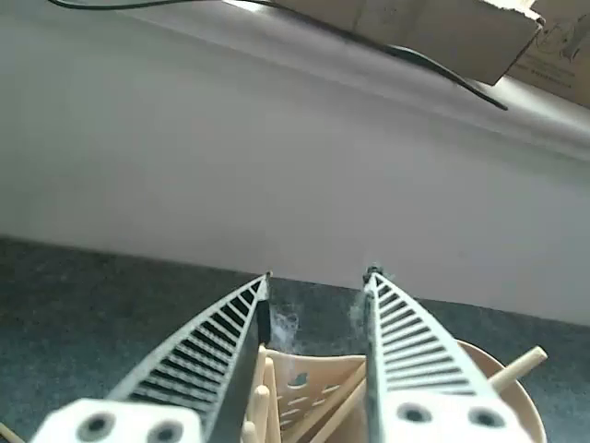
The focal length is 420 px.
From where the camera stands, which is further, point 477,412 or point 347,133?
point 347,133

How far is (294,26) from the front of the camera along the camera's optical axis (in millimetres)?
271

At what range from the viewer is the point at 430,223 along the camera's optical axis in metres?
0.433

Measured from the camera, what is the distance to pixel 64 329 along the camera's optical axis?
13.74 inches

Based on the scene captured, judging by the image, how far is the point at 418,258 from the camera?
0.468 m

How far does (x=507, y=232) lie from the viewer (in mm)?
449

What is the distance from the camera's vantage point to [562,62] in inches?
14.92

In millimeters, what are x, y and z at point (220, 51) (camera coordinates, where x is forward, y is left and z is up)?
(297, 53, 121)

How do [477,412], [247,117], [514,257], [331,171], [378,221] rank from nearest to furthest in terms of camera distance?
1. [477,412]
2. [247,117]
3. [331,171]
4. [378,221]
5. [514,257]

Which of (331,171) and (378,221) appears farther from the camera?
(378,221)

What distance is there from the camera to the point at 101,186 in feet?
1.220

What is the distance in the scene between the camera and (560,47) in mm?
371

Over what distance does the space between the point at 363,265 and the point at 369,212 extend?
0.256ft

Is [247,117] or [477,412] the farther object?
[247,117]

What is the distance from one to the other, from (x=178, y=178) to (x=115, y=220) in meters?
0.081

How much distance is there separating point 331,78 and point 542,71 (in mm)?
223

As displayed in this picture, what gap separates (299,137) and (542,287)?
1.235 ft

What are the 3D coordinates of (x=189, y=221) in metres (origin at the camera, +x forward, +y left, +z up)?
(0.406, 0.103, -0.001)

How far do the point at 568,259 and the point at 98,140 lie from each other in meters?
0.512

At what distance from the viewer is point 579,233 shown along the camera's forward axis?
45.8 cm

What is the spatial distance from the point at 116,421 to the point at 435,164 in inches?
14.12

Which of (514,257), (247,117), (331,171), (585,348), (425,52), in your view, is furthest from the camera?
(585,348)

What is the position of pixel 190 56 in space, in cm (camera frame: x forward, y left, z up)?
(30.0, 7.5, 11.8)
